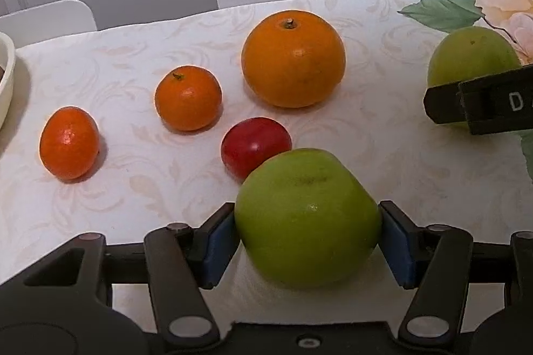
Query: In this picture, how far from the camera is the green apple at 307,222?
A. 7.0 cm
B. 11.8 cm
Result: B.
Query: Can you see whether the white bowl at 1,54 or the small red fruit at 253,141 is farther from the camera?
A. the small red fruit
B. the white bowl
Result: B.
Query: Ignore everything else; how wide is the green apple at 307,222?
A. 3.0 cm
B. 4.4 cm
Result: B.
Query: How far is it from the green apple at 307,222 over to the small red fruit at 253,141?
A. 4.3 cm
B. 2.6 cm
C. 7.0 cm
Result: C.
